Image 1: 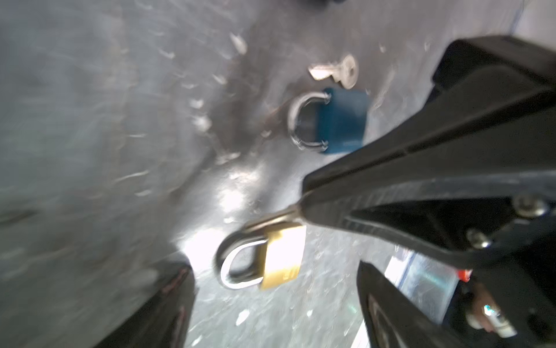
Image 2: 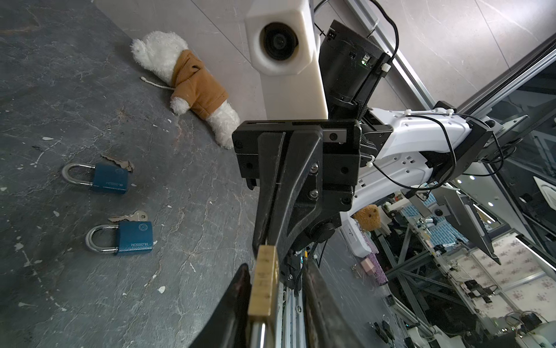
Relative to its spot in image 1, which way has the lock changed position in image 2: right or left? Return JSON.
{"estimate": "left"}
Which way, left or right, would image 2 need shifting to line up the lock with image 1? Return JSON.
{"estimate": "right"}
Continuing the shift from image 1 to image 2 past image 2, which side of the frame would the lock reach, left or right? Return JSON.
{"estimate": "left"}
